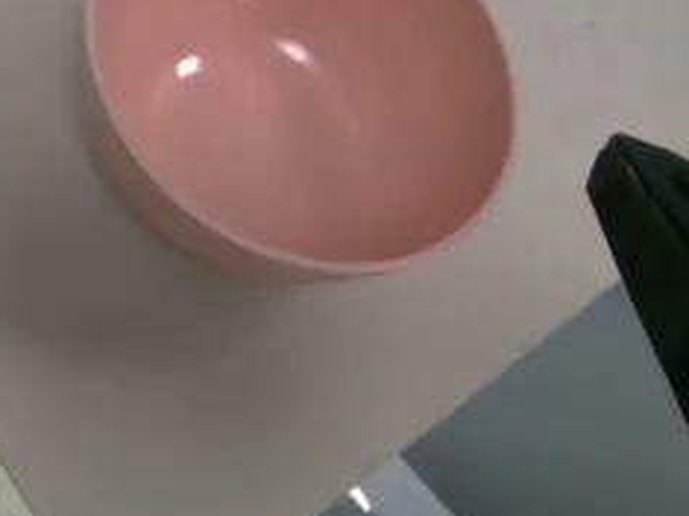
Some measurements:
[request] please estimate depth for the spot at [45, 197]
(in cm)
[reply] I'd say 34.1 cm.
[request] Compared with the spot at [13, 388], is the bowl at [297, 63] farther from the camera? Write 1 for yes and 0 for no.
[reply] 1
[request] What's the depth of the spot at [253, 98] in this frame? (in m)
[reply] Looks like 0.384 m.
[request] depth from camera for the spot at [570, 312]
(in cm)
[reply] 42.9 cm.
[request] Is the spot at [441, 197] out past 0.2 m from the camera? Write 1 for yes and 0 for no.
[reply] 1
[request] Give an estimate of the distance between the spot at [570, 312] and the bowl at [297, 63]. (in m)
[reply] approx 0.158 m
